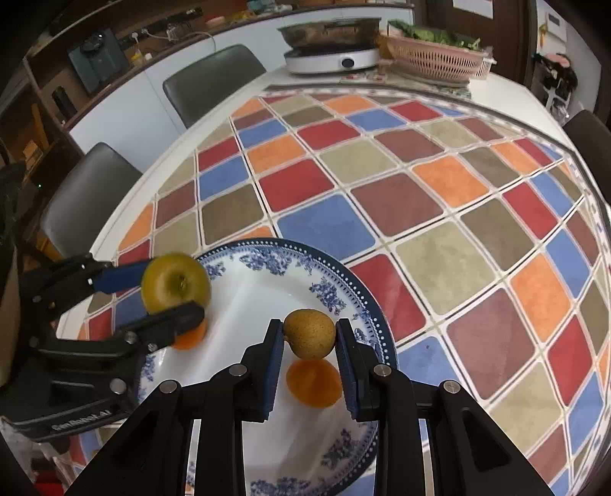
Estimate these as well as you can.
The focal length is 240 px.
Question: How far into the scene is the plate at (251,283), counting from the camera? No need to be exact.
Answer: Approx. 183 mm.

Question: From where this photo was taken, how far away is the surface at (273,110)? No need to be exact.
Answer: Approx. 357 mm.

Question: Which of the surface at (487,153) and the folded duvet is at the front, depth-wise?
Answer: Not found.

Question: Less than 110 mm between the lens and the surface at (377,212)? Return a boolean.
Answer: False

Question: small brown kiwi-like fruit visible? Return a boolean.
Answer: True

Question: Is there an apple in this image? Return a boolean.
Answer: True

